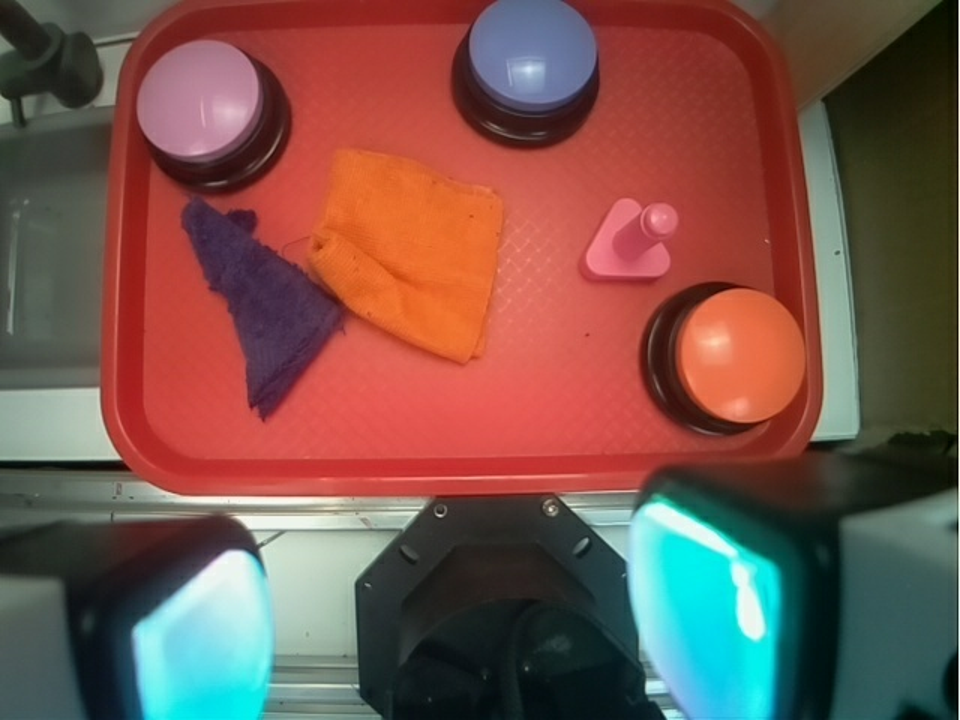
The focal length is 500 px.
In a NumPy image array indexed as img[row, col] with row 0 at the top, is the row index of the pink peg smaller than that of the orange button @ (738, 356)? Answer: yes
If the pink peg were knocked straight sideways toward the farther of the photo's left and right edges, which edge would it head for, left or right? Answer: left
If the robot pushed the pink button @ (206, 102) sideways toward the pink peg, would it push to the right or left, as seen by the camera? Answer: right
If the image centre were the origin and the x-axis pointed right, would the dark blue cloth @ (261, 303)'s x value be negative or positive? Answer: negative
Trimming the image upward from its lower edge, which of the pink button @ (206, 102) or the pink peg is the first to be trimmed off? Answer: the pink peg
